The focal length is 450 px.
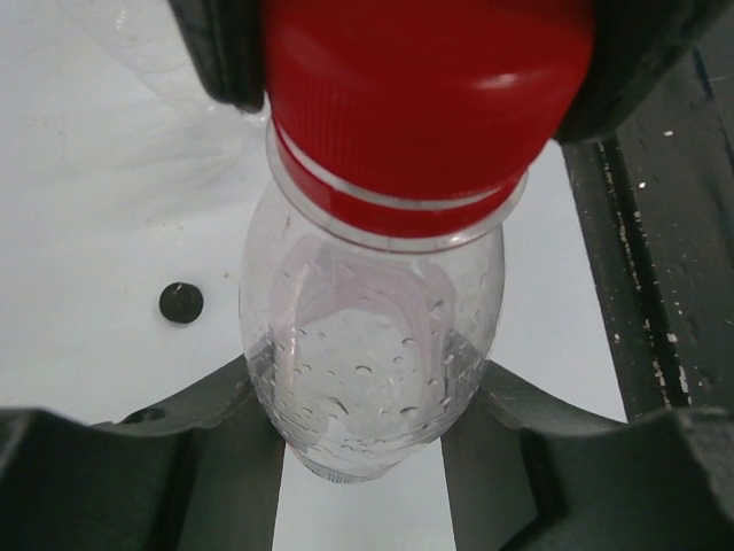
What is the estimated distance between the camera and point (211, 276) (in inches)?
13.11

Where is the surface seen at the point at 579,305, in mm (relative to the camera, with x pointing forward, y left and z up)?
(279, -131, -17)

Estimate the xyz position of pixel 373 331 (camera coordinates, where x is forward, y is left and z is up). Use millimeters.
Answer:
(87, 0, -10)

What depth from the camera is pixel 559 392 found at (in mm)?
273

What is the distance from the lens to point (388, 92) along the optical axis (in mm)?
46

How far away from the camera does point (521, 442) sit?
0.063m

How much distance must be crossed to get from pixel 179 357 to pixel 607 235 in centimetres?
30.6

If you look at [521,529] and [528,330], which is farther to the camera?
[528,330]

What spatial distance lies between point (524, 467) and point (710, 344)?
0.863ft

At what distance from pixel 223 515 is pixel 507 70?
0.078 m

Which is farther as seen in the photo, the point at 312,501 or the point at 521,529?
the point at 312,501

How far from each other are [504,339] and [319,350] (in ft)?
0.717

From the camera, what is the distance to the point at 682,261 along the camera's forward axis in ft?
0.880

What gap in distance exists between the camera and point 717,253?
0.868 feet

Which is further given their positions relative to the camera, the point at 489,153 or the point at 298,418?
the point at 298,418

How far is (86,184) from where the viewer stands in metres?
0.372

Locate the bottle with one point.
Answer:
(367,357)

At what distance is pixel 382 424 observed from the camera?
0.318ft
